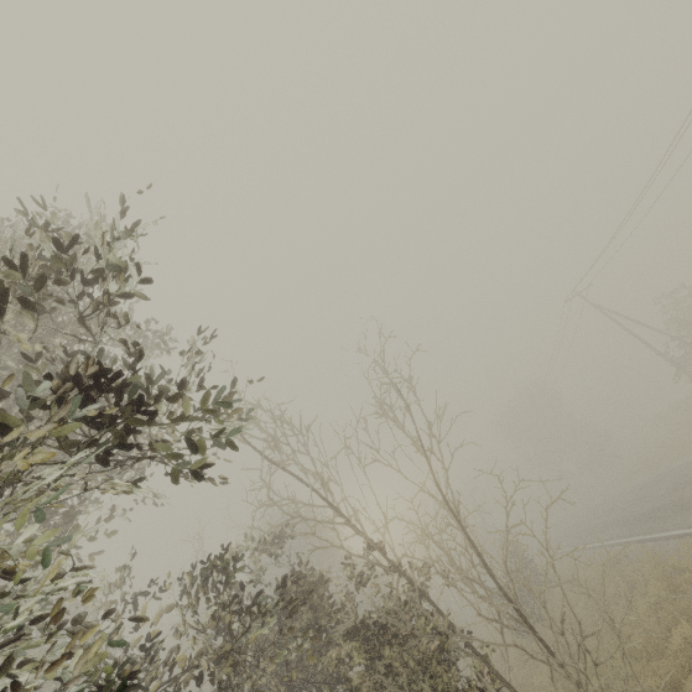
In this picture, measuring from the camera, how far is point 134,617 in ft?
11.1

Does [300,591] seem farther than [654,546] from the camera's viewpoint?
No

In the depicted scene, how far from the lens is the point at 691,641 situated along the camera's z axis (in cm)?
939

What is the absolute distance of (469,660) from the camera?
79.7 ft

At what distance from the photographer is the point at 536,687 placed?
13.9 metres

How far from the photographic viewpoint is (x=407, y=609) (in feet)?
26.7

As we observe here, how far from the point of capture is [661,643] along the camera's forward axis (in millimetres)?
10206

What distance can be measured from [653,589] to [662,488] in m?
13.3

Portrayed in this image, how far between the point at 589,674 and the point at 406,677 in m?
7.92

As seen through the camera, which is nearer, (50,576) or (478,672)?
(50,576)

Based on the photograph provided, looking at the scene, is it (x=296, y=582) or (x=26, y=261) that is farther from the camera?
(x=296, y=582)

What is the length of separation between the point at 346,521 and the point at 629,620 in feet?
37.6

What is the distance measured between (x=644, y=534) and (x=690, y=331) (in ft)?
46.3

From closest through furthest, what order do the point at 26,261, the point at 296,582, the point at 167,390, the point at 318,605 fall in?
1. the point at 26,261
2. the point at 167,390
3. the point at 296,582
4. the point at 318,605

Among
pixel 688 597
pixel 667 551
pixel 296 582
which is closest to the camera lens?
pixel 296 582

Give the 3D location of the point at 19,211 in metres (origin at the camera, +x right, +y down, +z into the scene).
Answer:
(-2.38, -0.99, 2.84)

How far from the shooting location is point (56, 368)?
253 inches

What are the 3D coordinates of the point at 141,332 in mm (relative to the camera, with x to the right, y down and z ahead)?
(-4457, -317, 8631)

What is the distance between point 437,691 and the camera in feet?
24.9
